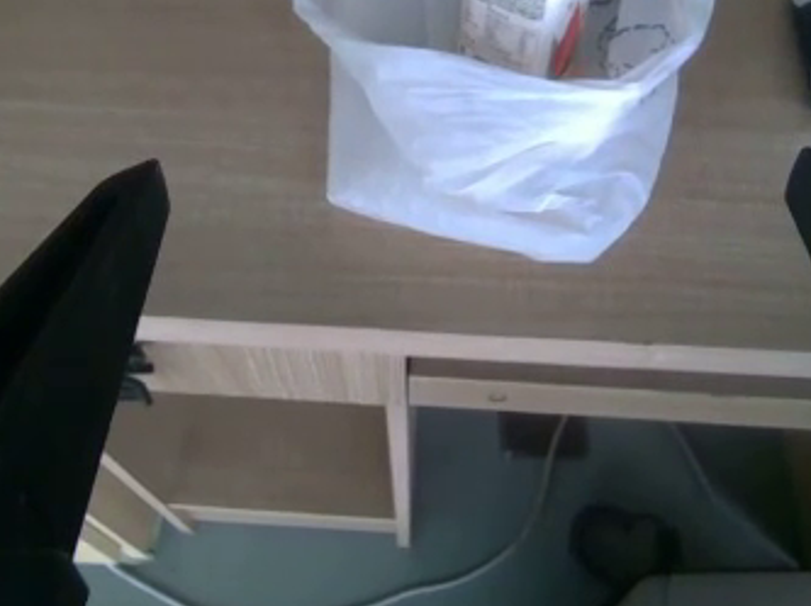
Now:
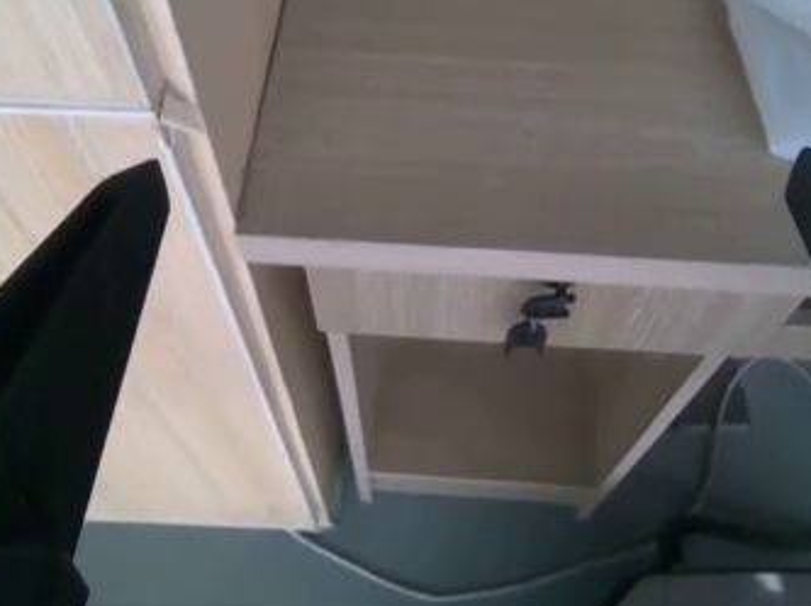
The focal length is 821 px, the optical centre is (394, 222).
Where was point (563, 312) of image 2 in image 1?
[149, 368]
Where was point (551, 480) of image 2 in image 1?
[359, 512]
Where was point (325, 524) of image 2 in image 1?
[137, 555]
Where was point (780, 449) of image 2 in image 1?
[618, 475]
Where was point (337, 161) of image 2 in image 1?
out of view
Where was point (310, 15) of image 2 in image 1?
out of view
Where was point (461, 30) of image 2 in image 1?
[76, 74]
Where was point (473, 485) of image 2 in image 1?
[282, 516]
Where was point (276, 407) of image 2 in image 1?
out of view
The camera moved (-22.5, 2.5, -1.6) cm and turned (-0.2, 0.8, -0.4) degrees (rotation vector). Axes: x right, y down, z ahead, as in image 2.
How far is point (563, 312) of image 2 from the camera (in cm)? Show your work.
Match in image 1: (149, 368)
Lens distortion: small
With the camera's turn undone = (149, 368) rotated by (0.2, -0.8, 0.4) degrees = (136, 364)
Parallax in x = 136 − 563 = -427 px
Pixels from centre = 136 − 394 = -258 px
Depth = (focal length × move right − pixels from centre × move ahead) / parallax = (821 × (-22.5) − (-258) × (-1.6)) / (-427) = (-18472.5 − 412.8) / (-427) = -18885.3 / (-427) = 44.2 cm
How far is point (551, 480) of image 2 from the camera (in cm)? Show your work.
Match in image 1: (359, 512)
Lens distortion: small
With the camera's turn undone = (359, 512) rotated by (0.2, -0.8, 0.4) degrees = (346, 509)
Parallax in x = 346 − 551 = -205 px
Pixels from centre = 346 − 394 = -48 px
Depth = (focal length × move right − pixels from centre × move ahead) / parallax = (821 × (-22.5) − (-48) × (-1.6)) / (-205) = (-18472.5 − 76.8) / (-205) = -18549.3 / (-205) = 90.5 cm
